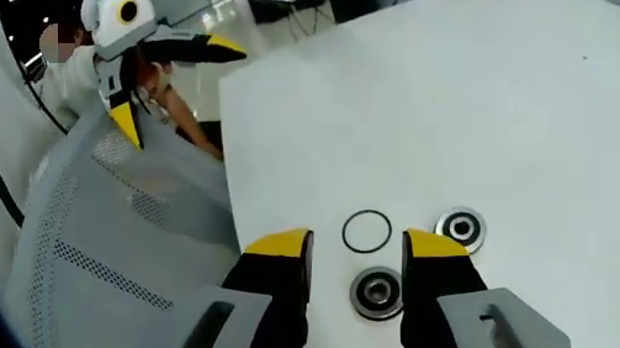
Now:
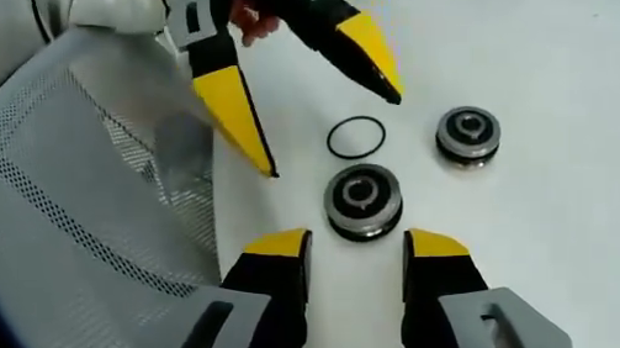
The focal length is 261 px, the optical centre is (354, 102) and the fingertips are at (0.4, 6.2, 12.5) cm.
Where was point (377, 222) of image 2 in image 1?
[391, 312]
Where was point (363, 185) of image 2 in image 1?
[379, 288]
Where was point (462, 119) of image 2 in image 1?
[455, 223]
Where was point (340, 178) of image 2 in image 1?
[361, 279]
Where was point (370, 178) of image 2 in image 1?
[384, 280]
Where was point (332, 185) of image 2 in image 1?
[354, 285]
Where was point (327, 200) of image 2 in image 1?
[351, 295]
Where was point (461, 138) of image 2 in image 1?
[456, 240]
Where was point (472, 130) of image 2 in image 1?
[464, 233]
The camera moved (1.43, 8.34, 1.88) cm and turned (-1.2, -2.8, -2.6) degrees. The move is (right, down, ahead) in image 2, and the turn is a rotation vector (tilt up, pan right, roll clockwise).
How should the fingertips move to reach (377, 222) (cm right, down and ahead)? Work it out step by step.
Match in image 1: (391, 312)
Lens distortion: too large to triangulate
Estimated depth ≈ 11.8 cm
Right of the camera ≈ 1.1 cm
Down from the camera ≈ 5.9 cm
From the fingertips = (right, down, depth) - fingertips = (1.1, 5.9, 11.8) - (0.4, 6.2, 12.5) = (0.7, -0.3, -0.7) cm
Is that point where the fingertips would close? yes
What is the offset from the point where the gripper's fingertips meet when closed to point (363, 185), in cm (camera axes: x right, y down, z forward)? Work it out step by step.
Match in image 1: (379, 288)
Lens distortion: too large to triangulate
Estimated depth ≈ 13.5 cm
Right of the camera = (x - centre x) · depth / focal length = (363 - 354) · 13.5 / 261 = 0.5 cm
Down from the camera = (y - centre y) · depth / focal length = (185 - 102) · 13.5 / 261 = 4.3 cm
From the fingertips = (right, down, depth) - fingertips = (0.5, 4.3, 13.5) - (0.4, 6.2, 12.5) = (0.1, -1.9, 1.0) cm
Is that point where the fingertips would close? maybe
